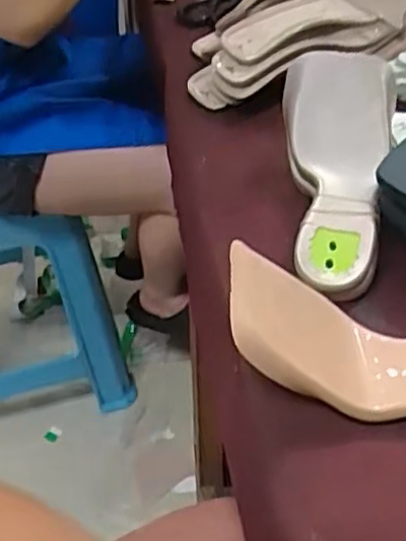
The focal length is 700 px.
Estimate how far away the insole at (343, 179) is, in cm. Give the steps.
Endpoints: (345, 52), (320, 291)
True span ≈ 19.2 cm
Apparent span = sqrt((345 - 320)^2 + (291 - 52)^2) = 240 px
Distance = focal length * true span / apparent span = 700 * 19.2 / 240 = 56.0 cm
